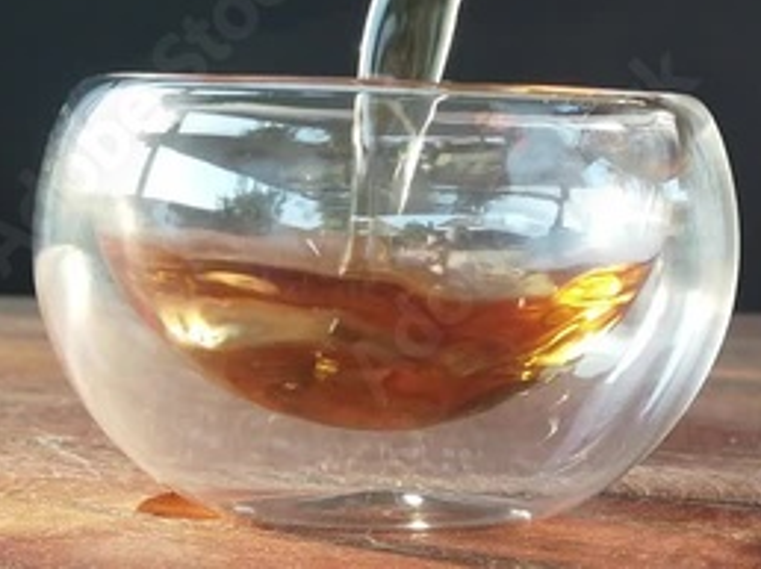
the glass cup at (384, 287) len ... 8.0 centimeters
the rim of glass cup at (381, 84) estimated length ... 6.9 centimeters
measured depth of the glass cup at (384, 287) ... 32.6 centimeters
